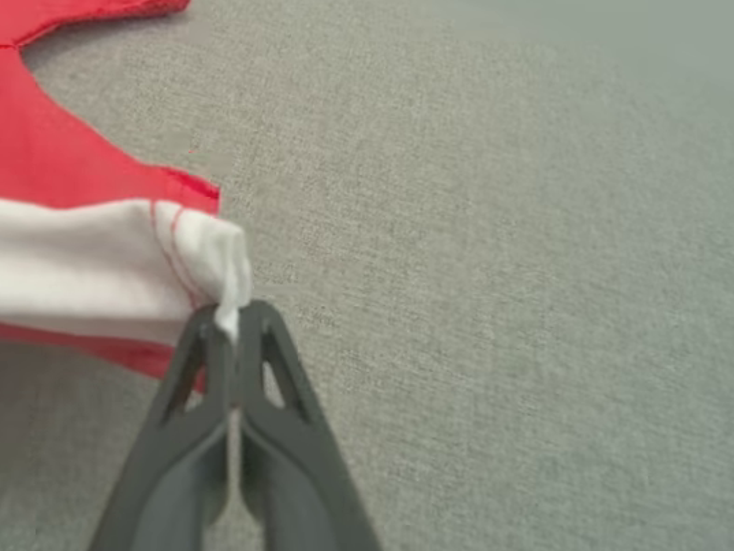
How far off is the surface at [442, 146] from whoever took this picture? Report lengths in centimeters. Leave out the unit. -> 30.4
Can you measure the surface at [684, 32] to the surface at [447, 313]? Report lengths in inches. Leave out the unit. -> 26.3
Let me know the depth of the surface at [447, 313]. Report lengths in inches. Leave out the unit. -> 9.4
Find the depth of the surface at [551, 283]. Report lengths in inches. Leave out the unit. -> 10.5
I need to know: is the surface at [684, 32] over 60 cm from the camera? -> Yes.
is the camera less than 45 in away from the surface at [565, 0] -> Yes.
